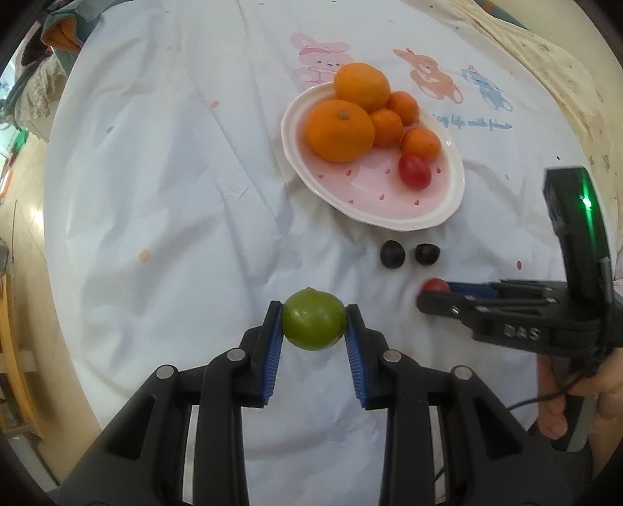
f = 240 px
### Applying a synthetic depth-of-field filter focused right near the lens, which would lose less detail, the green fruit seen at [312, 315] or the dark round grape seen at [392, 252]?
the green fruit

### Would it be accurate to say the dark round grape seen at [392, 252] is farther from the camera than the green fruit seen at [312, 315]?
yes

### Pushing the white cloth seen at [165, 153] leftward: does that bring it nearer the image centre?
no

